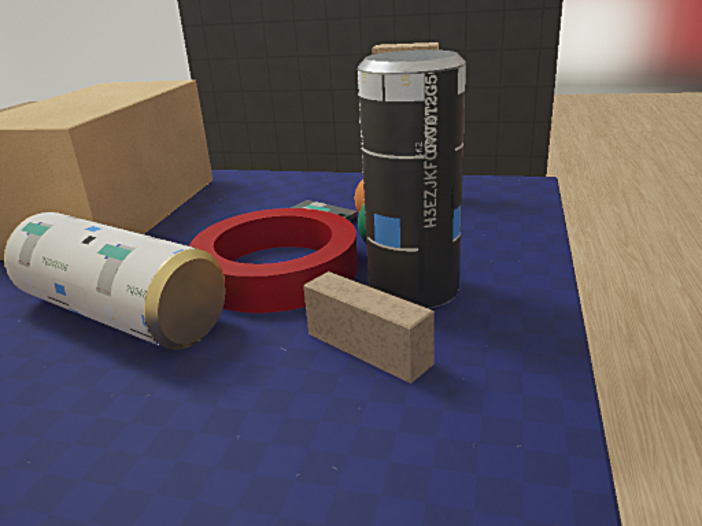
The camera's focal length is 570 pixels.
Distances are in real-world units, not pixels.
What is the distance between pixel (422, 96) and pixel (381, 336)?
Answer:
11.3 cm
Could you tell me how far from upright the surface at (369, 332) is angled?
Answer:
0 deg
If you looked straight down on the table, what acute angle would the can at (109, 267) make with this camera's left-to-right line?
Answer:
33 deg
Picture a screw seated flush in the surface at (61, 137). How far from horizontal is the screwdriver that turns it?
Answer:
0 deg
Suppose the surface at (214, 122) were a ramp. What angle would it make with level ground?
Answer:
90 deg
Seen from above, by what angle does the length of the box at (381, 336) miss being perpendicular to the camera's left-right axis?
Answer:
46 deg
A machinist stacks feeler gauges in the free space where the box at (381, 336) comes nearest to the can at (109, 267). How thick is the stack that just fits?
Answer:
4.7 cm
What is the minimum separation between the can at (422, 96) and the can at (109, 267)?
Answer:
8.1 cm
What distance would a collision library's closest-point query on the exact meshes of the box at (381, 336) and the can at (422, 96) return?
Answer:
2.5 cm
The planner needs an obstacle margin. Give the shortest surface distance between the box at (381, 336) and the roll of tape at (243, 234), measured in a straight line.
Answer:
2.3 cm
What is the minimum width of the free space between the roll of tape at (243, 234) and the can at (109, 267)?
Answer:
0.7 cm
